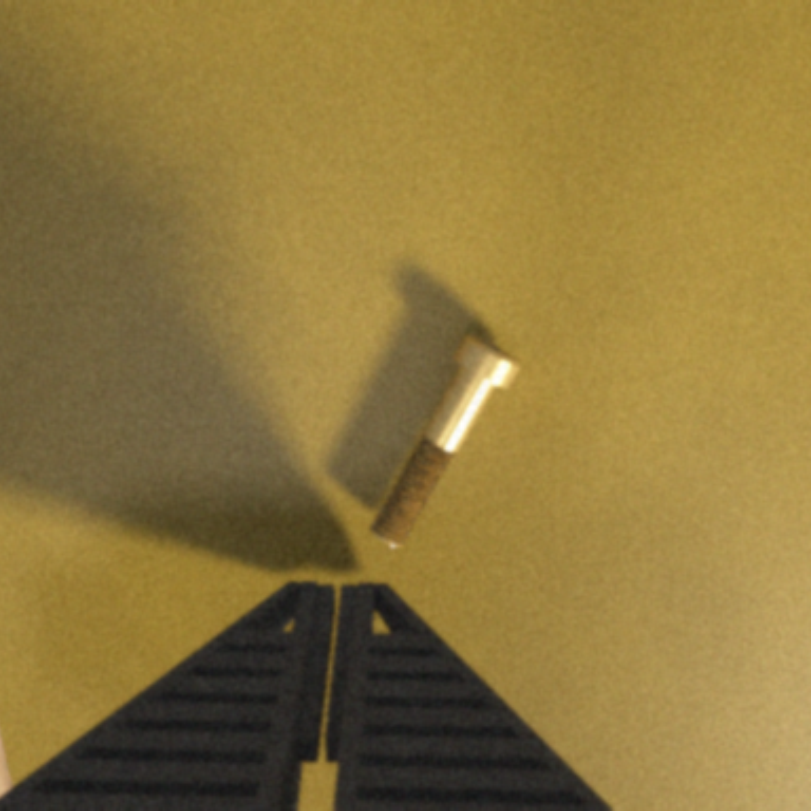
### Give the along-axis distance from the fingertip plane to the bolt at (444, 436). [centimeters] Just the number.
0.5

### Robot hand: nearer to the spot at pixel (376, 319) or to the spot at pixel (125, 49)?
spot at pixel (376, 319)

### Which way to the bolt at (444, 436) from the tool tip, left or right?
right

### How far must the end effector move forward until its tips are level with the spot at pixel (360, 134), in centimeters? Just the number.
2.4

